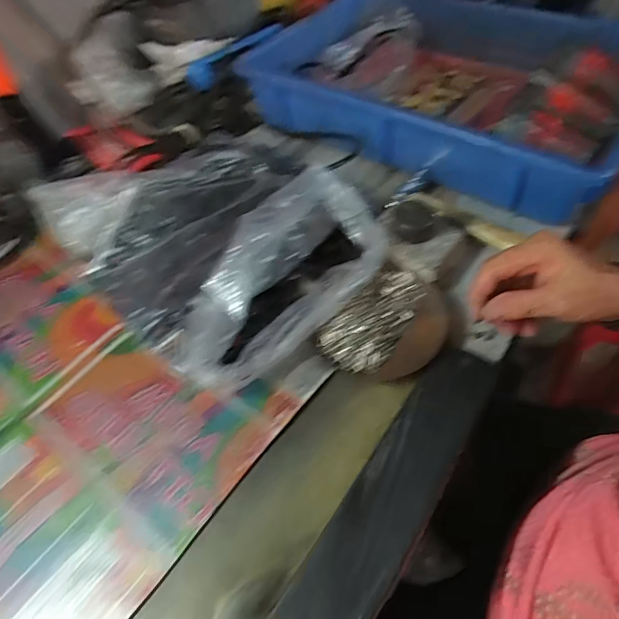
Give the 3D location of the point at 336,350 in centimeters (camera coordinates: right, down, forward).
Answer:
(2.3, 3.3, 34.6)

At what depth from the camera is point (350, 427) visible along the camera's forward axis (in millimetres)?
316

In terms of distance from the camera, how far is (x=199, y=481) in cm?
31.1

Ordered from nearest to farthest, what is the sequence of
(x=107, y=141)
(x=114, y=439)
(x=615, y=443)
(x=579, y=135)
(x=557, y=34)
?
(x=114, y=439), (x=615, y=443), (x=579, y=135), (x=557, y=34), (x=107, y=141)

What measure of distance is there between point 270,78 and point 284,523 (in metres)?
0.463

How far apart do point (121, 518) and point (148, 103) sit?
518mm

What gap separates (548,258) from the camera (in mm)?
300

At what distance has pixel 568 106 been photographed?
46.1 cm

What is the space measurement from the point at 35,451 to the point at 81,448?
3.5 centimetres

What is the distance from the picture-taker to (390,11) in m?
0.633

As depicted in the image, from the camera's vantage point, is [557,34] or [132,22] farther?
[132,22]

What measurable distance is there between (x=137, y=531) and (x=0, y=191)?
0.442 m

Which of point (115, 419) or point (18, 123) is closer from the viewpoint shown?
point (115, 419)

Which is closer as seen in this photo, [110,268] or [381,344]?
[381,344]

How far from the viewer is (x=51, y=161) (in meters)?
0.556

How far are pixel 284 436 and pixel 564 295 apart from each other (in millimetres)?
227

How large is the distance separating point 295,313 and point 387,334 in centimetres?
7.8

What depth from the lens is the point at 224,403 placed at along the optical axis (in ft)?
1.116

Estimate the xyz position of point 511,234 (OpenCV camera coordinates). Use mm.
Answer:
(192, -71, 397)

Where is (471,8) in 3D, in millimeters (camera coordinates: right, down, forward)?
(228, -419, 594)

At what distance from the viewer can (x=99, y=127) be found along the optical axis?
0.575 metres

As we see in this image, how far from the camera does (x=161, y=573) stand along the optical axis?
0.278 meters

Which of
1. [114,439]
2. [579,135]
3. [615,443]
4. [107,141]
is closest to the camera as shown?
[114,439]
